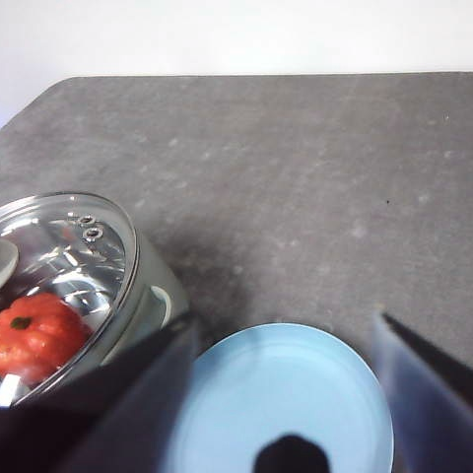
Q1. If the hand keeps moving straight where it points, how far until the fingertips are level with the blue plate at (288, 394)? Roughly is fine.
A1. 20 centimeters.

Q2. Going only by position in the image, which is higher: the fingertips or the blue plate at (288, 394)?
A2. The fingertips.

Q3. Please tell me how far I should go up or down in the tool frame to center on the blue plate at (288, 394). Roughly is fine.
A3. 21 centimeters down.

